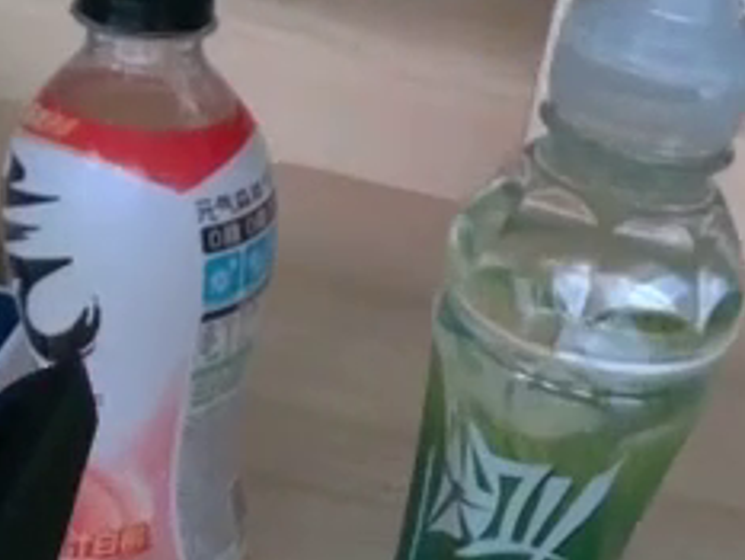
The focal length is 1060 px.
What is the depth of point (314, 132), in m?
0.612
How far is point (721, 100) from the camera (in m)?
0.190
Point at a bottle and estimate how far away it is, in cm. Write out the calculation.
Position in the image: (593, 299)
Opposite edges: (432, 346), (700, 405)
Apparent size = sqrt((700 - 432)^2 + (405 - 346)^2) = 274 px
Real size: about 5.9 cm
Distance from the camera = focal length * real size / apparent size = 1060 * 5.9 / 274 = 22.8 cm
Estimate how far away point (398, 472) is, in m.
0.424
